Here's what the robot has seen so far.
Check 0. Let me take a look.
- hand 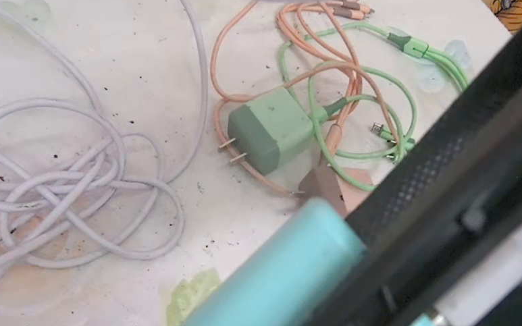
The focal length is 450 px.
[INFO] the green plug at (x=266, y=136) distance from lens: 0.299 meters
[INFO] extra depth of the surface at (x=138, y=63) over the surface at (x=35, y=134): 0.058 meters
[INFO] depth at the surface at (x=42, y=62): 0.318 meters
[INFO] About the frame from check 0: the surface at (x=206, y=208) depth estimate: 0.287 meters
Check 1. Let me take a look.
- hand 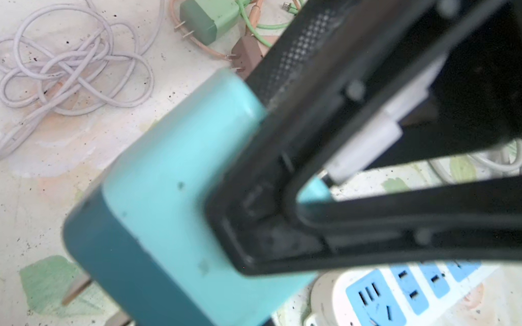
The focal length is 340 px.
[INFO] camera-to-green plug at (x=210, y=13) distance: 0.294 meters
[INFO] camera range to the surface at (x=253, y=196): 0.057 meters
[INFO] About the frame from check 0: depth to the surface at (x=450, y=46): 0.501 meters
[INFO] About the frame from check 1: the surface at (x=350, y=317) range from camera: 0.250 meters
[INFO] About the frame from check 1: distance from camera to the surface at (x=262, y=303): 0.068 meters
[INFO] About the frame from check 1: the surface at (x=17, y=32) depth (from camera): 0.233 meters
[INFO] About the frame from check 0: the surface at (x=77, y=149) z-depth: 0.287 meters
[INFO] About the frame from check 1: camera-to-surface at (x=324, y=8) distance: 0.083 meters
